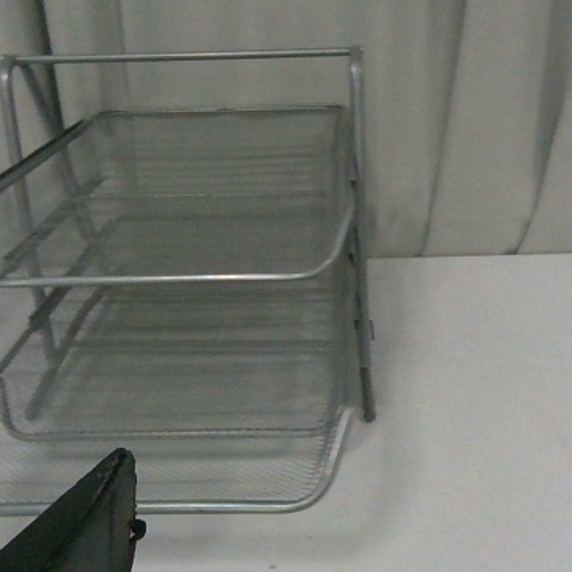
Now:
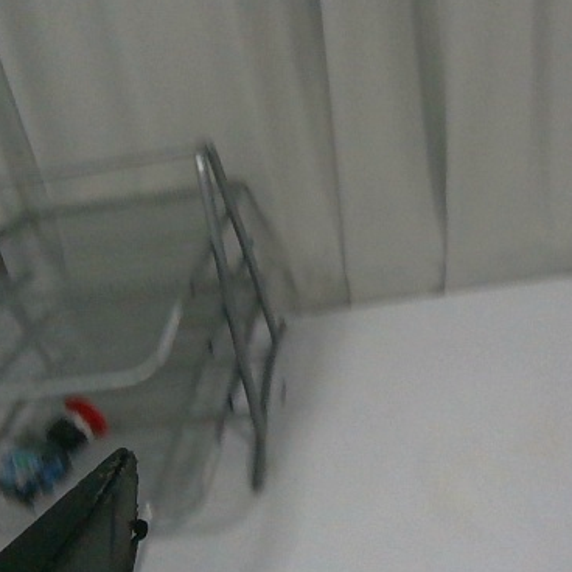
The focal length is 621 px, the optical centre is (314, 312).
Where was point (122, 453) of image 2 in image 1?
on the gripper
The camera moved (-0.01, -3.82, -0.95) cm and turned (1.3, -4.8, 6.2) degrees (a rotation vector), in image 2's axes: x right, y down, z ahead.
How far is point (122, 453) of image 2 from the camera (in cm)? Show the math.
Match in image 1: it moves with the camera, so can't triangulate
Depth by eye ≈ 9.8 cm
